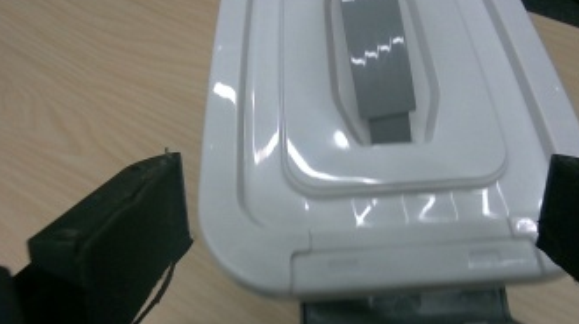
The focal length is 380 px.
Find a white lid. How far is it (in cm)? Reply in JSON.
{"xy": [339, 216], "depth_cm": 15.3}
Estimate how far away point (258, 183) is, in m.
0.16
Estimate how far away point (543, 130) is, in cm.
16.8
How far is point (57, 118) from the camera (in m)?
0.34
